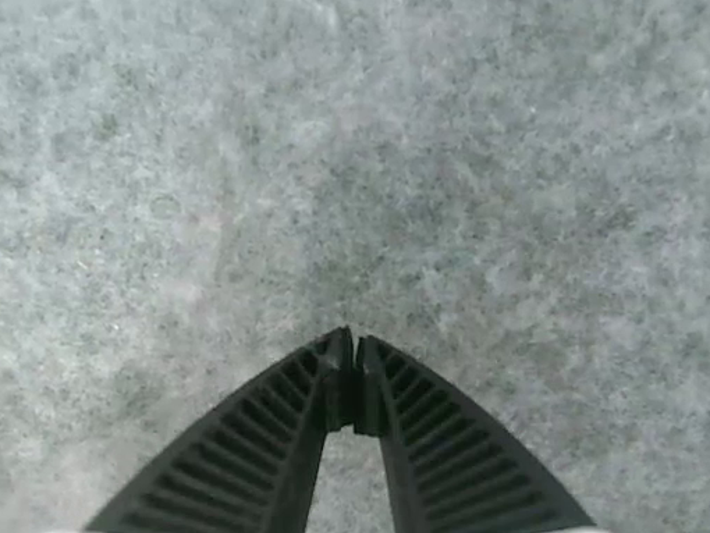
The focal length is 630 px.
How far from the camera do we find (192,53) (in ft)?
0.43

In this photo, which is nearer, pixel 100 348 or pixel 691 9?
pixel 691 9

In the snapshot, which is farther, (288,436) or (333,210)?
(333,210)

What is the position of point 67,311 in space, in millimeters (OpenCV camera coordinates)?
(-61, 9, 140)

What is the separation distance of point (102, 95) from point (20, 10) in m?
0.03

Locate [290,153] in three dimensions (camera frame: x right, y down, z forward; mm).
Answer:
(-13, -23, 131)

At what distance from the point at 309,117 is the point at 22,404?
88 mm

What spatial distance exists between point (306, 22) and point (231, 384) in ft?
0.25

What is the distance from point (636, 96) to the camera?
0.12 metres

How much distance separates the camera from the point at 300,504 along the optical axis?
10.2 centimetres

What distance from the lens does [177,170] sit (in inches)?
5.30

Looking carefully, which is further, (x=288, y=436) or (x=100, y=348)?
(x=100, y=348)

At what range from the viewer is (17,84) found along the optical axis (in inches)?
5.44

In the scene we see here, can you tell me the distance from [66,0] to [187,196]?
48 millimetres

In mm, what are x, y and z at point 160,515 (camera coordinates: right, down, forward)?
(-25, 32, 84)

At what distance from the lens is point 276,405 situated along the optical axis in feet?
0.36

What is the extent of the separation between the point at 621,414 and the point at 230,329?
0.08 m

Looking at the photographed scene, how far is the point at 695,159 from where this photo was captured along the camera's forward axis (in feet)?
0.40

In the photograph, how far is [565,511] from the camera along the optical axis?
0.272 feet

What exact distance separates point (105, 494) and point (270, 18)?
10.8cm

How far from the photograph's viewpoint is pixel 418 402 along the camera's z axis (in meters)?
0.11
